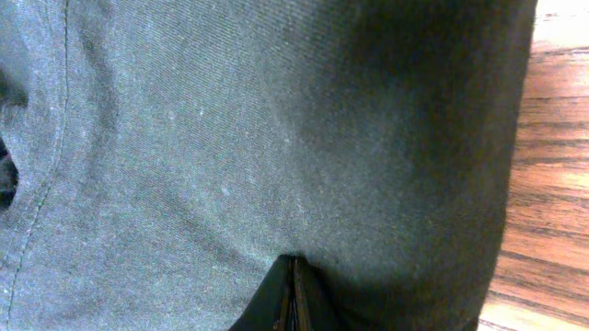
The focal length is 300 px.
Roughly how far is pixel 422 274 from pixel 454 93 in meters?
0.04

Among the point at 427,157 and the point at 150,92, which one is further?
the point at 150,92

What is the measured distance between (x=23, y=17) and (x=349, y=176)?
16.7cm

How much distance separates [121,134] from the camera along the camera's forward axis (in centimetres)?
12.7

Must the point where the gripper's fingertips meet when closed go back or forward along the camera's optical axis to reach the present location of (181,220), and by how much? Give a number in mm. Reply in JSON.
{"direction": "forward", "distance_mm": 24}

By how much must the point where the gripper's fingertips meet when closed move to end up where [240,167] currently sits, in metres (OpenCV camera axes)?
(-0.017, -0.034, 0.004)

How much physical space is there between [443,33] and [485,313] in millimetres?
74

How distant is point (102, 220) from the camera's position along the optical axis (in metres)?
0.14

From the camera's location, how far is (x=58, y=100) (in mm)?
139

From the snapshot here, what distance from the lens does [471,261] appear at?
0.07m

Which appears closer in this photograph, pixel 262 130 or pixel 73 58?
pixel 262 130

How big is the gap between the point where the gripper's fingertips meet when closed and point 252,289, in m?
0.02

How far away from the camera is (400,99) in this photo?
6.6 cm

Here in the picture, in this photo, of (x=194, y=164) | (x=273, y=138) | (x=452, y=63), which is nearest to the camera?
(x=452, y=63)

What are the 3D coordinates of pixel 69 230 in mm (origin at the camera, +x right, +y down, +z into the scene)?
(-116, 35, 154)

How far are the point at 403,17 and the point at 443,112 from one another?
0.02 m

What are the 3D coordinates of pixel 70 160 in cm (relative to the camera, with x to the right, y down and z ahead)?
(-10.9, -0.2, 14.5)

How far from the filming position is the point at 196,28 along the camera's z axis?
0.307 ft

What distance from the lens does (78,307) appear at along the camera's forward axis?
6.35 inches

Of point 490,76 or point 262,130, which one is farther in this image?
point 262,130

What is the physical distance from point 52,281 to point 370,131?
0.640ft

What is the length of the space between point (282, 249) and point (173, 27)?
81mm

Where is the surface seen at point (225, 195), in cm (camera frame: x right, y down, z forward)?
(-2.3, 1.1, 10.5)

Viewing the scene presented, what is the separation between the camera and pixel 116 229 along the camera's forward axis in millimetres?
139

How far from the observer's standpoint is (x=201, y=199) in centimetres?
11.2

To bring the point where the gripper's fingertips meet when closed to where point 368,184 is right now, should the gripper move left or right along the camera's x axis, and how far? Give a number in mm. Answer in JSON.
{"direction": "right", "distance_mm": 19}

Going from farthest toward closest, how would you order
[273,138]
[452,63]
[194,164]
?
[194,164] → [273,138] → [452,63]
